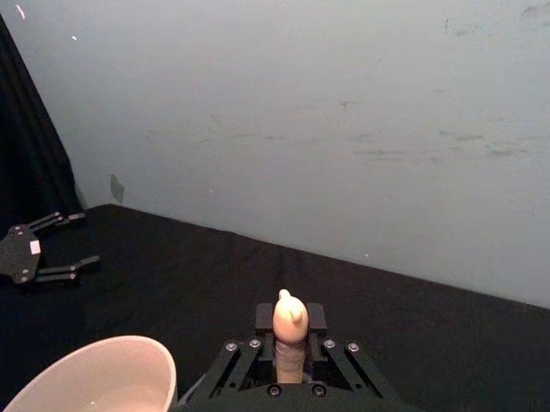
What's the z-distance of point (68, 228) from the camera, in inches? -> 16.1
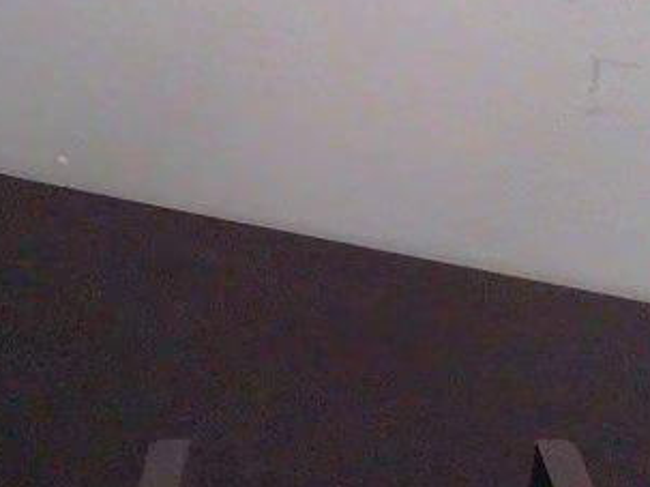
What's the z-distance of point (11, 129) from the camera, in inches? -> 17.2
